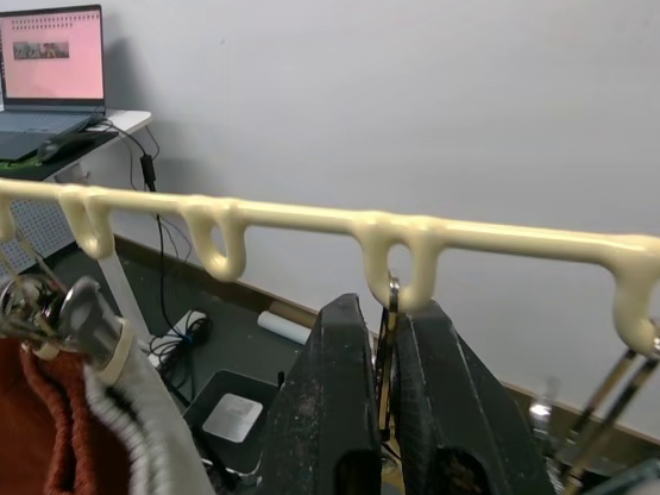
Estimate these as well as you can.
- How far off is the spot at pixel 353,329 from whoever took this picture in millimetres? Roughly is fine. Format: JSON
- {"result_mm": 78}
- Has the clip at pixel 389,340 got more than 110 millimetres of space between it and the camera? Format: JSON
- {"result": false}
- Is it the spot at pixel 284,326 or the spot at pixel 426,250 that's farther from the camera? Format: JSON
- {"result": "spot at pixel 284,326"}
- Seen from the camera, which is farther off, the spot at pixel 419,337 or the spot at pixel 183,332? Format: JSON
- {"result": "spot at pixel 183,332"}
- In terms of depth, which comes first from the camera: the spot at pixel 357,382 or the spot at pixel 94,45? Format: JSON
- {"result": "spot at pixel 357,382"}
